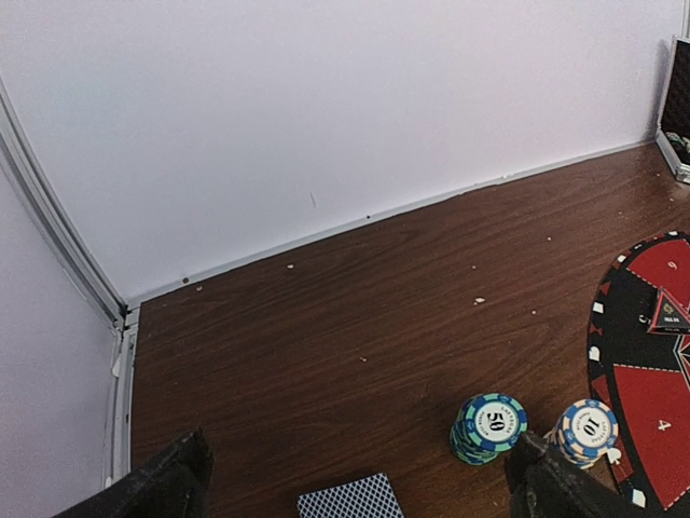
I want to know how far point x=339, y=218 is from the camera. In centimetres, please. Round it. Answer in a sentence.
I'd estimate 48 centimeters.

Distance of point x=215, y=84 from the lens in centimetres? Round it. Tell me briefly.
Roughly 33 centimeters.

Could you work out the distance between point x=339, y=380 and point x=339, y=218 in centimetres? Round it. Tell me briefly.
Just about 25 centimeters.

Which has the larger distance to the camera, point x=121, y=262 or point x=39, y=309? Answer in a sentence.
The farther one is point x=121, y=262.

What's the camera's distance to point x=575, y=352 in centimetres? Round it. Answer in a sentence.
Its depth is about 28 centimeters.

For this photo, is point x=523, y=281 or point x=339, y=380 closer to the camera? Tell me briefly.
point x=339, y=380

